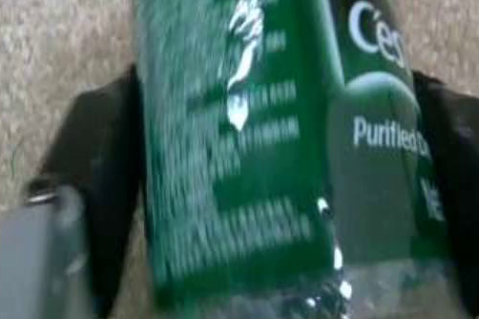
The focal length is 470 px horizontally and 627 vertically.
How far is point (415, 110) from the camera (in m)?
0.099
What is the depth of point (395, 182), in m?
0.089
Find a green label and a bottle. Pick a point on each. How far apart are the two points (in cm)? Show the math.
Green label: pixel (292, 170), depth ~ 8.5 cm
Bottle: pixel (295, 223), depth ~ 8.3 cm
Gap in the image plane ~ 0.7 cm
Depth gap = 8.5 - 8.3 = 0.2 cm
Total distance = sqrt(gap in the image plane**2 + depth gap**2) = sqrt(0.7**2 + 0.2**2) = 0.7 cm
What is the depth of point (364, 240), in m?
0.085
